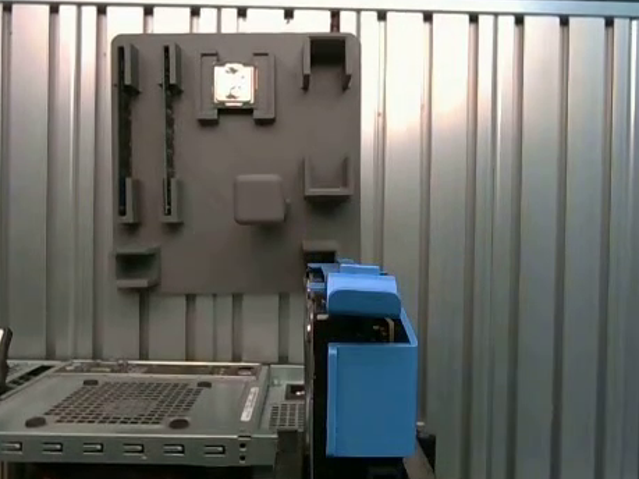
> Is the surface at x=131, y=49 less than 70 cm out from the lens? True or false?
True
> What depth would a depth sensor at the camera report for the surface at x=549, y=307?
47.8 cm
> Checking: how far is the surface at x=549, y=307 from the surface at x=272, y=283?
24.1 cm
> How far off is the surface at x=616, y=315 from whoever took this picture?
48.0 cm
